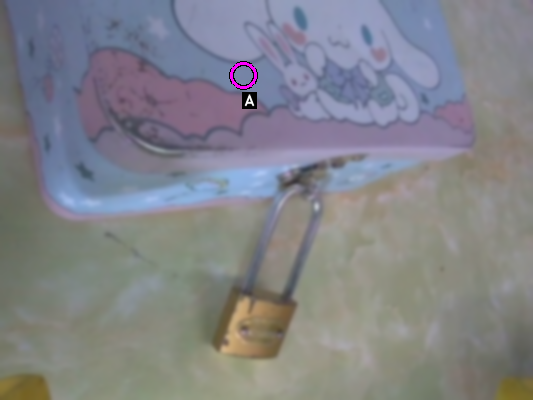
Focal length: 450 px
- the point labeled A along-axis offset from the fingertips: 6.0 centimetres
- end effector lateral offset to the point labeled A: left by 0.8 centimetres
